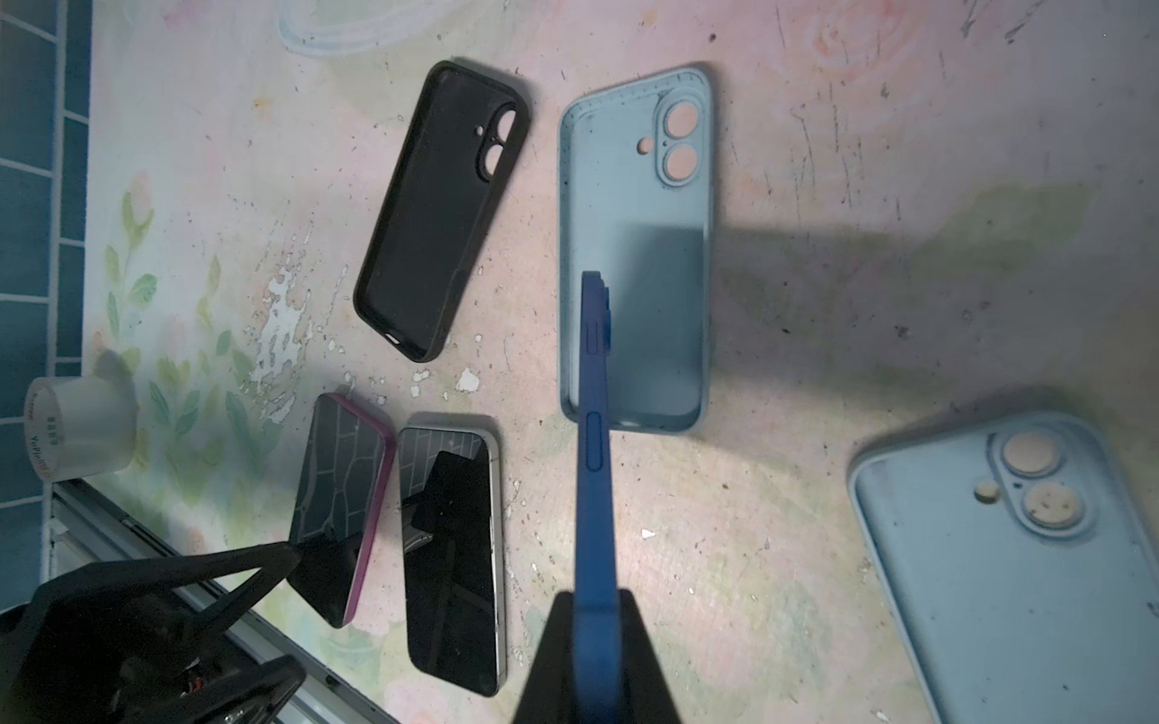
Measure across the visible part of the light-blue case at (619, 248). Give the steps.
Actual size ≈ 7.5 cm
Edges: (560, 247), (709, 251)
Size in the image = √((709 − 560)² + (251 − 247)²) = 149 px
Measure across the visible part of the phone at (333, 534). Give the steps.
Actual size ≈ 14.7 cm
Edges: (318, 612), (359, 407)
Size in the image = √((359 − 318)² + (612 − 407)²) = 209 px
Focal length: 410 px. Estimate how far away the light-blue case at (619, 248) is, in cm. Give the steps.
Distance from the camera = focal length × actual size / size in the image = 410 × 7.5 / 149 = 20.6 cm
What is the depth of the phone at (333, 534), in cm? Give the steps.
Distance from the camera = focal length × actual size / size in the image = 410 × 14.7 / 209 = 28.8 cm
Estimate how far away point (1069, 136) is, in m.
0.140
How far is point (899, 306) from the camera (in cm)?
16.0
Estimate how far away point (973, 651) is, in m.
0.156
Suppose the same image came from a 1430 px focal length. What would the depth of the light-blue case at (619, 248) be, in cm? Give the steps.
Distance from the camera = focal length × actual size / size in the image = 1430 × 7.5 / 149 = 72.0 cm
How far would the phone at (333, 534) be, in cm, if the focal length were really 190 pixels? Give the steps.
Distance from the camera = focal length × actual size / size in the image = 190 × 14.7 / 209 = 13.4 cm
